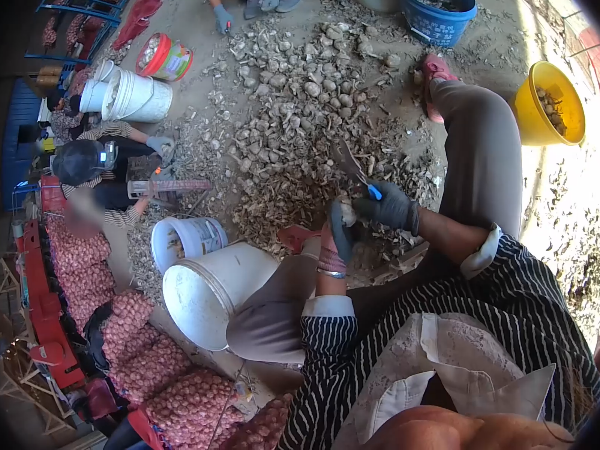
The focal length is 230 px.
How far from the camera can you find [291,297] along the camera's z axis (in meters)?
0.527

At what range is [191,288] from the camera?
0.772 metres

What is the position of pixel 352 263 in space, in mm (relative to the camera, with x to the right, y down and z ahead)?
(179, 132, 774)

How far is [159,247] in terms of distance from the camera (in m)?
0.827

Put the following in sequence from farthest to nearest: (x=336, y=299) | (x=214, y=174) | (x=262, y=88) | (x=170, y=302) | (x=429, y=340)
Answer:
(x=214, y=174) → (x=262, y=88) → (x=170, y=302) → (x=336, y=299) → (x=429, y=340)

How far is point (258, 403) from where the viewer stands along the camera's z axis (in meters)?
1.095

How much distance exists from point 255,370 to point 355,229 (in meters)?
1.009

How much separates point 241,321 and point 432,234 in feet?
1.474

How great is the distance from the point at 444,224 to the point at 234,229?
0.828m

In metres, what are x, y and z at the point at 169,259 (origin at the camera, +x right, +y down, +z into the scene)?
(-0.570, 0.153, 0.886)

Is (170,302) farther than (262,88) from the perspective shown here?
No

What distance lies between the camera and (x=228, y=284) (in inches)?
23.86

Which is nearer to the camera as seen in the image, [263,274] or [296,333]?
[296,333]

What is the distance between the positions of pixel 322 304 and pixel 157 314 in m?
1.619

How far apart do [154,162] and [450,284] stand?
1.428 metres

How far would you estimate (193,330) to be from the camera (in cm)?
68.9

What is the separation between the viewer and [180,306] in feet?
2.356

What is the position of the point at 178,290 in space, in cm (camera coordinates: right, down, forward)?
(-43.8, 23.8, 72.1)

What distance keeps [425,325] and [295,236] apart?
0.537m

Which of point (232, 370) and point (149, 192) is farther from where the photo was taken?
point (232, 370)

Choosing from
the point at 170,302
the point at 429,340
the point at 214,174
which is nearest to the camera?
the point at 429,340

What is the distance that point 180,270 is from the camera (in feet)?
2.355

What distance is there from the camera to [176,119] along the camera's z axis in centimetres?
101.3
